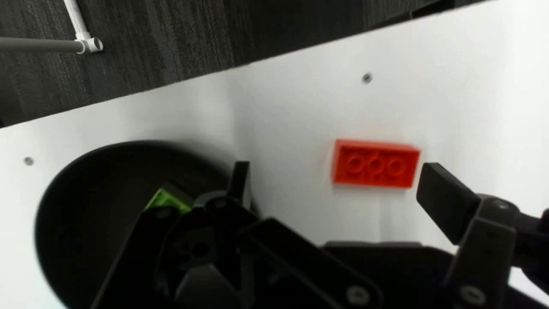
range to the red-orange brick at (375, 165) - 25.9 centimeters
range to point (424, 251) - 9.4 centimeters
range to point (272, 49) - 97.4 centimeters
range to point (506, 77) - 24.9 centimeters
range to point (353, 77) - 25.4 centimeters
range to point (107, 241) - 27.7 centimeters
